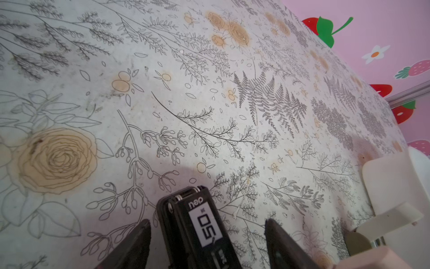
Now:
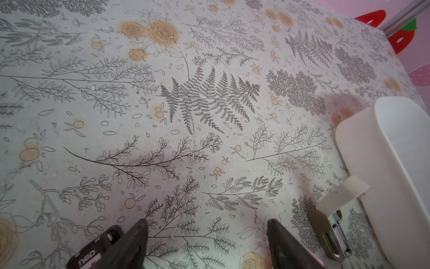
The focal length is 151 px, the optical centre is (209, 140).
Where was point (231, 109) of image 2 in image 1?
[286, 117]
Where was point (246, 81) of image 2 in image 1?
[297, 99]
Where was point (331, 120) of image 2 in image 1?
[357, 158]
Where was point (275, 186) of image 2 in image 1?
[318, 199]
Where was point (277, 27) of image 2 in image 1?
[318, 67]
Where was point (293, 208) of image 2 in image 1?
[333, 226]
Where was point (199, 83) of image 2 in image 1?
[263, 85]
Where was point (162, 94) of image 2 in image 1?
[234, 81]
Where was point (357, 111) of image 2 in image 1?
[375, 158]
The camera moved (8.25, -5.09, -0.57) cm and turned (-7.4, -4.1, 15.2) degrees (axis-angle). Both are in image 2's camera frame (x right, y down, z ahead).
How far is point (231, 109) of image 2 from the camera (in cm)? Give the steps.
Match in image 1: (286, 117)
Lens distortion: small
With the camera's turn undone = (286, 117) rotated by (7.4, 4.1, -15.2) degrees = (291, 73)
Disparity in x = 291 − 231 = 60 px
Pixels from centre = 291 − 209 = 82 px
Depth = (focal length × move right − pixels from centre × move ahead) / disparity = (151 × 8.25 − 82 × (-0.57)) / 60 = (1245.75 − (-46.74)) / 60 = 1292.49 / 60 = 21.5 cm
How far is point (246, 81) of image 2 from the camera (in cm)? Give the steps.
Match in image 1: (297, 99)
Lens distortion: small
With the camera's turn undone = (297, 99) rotated by (7.4, 4.1, -15.2) degrees = (299, 49)
Disparity in x = 299 − 246 = 53 px
Pixels from centre = 299 − 209 = 90 px
Depth = (focal length × move right − pixels from centre × move ahead) / disparity = (151 × 8.25 − 90 × (-0.57)) / 53 = (1245.75 − (-51.3)) / 53 = 1297.05 / 53 = 24.5 cm
